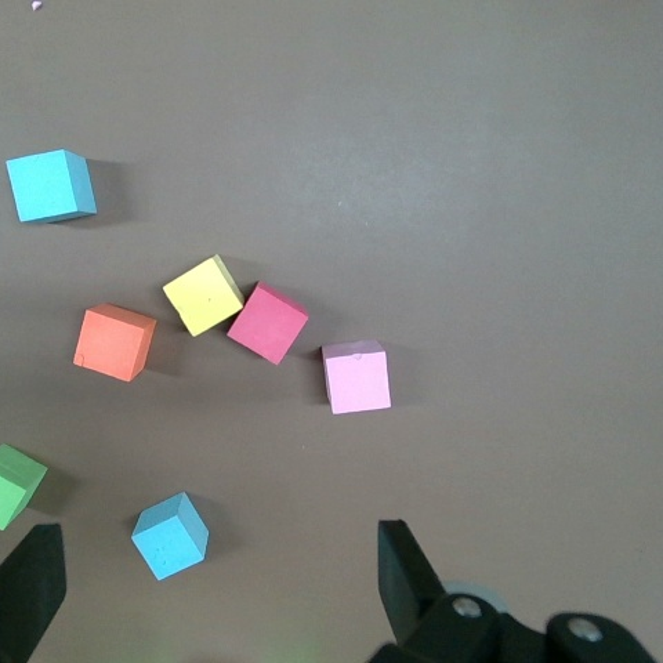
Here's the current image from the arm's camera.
Which direction, right or left as seen in the image, should the purple block near (357, 373) be nudged to get it farther from the orange block near (118, 334)? right
If this photo were flipped horizontally, left to right, would the orange block near (118, 334) be on the right or left side of the purple block near (357, 373)? right
Trimming one side off the image so that the yellow block near (206, 296) is cut out, which side goes, the left or right? left
